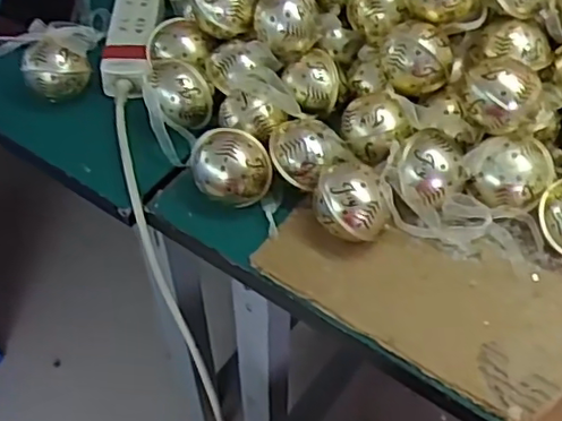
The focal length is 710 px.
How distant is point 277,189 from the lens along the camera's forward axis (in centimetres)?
56.3

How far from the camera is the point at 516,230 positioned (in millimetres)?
529

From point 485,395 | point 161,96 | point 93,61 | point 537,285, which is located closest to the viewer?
point 485,395

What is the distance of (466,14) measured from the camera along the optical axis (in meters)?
0.54

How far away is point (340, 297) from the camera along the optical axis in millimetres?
502

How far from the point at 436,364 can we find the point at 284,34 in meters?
0.29

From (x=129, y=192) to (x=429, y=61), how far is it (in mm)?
252

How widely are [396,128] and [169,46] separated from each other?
216 millimetres

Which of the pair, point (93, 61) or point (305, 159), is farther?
point (93, 61)

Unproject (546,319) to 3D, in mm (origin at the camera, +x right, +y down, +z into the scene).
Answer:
(181, 74, 486)

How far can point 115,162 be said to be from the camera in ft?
1.91

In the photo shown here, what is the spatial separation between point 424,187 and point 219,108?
18.6 centimetres

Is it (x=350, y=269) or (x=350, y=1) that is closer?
(x=350, y=269)

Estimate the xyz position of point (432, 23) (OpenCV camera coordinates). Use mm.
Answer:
(115, -143, 543)

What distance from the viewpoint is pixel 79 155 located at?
601mm

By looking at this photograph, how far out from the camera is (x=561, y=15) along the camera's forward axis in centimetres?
54.0

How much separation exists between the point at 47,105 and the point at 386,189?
31.9 cm

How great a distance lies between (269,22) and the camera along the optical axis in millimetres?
586

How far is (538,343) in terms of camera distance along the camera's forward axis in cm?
47.6

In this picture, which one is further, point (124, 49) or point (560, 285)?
point (124, 49)

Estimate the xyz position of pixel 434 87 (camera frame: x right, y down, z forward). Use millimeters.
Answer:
(118, -95, 551)

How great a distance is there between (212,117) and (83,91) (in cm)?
12.7

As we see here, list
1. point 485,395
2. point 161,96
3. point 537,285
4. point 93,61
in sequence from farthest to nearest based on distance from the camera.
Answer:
point 93,61 > point 161,96 > point 537,285 > point 485,395
